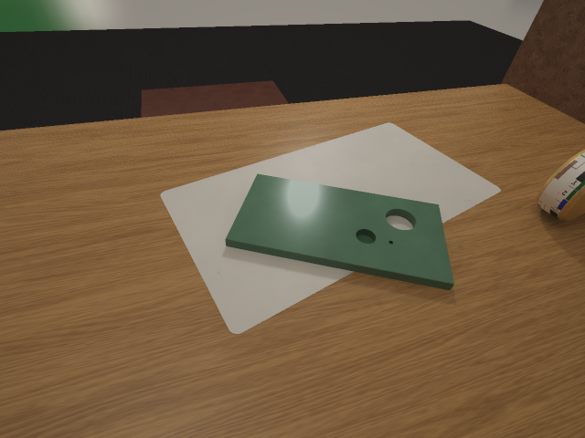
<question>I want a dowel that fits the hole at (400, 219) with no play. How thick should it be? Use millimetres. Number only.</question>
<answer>33</answer>
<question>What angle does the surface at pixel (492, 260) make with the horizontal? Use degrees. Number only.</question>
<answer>0</answer>
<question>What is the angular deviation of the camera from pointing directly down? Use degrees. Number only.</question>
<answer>45</answer>
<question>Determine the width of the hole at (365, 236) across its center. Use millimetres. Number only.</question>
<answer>20</answer>
